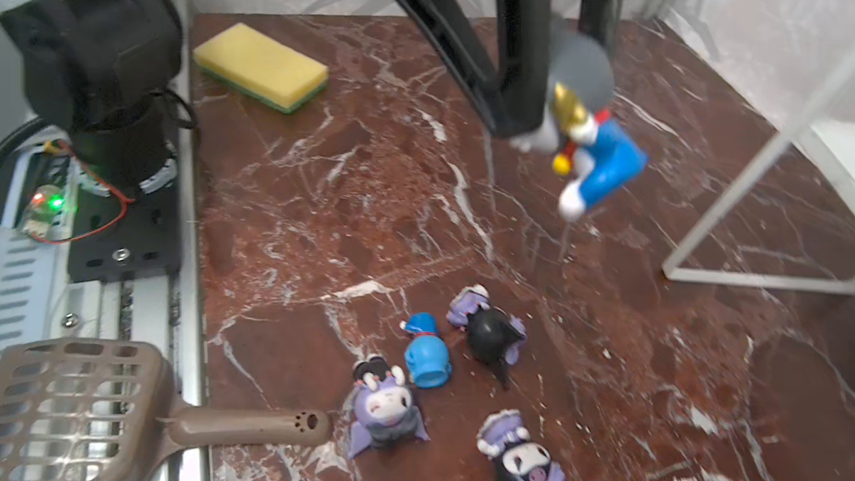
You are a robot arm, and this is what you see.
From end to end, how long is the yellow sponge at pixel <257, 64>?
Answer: Somewhere around 12.3 cm.
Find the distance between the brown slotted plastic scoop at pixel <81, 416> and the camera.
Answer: I'd say 26.1 cm.
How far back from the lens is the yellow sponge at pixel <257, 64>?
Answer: 48.6 cm, roughly.
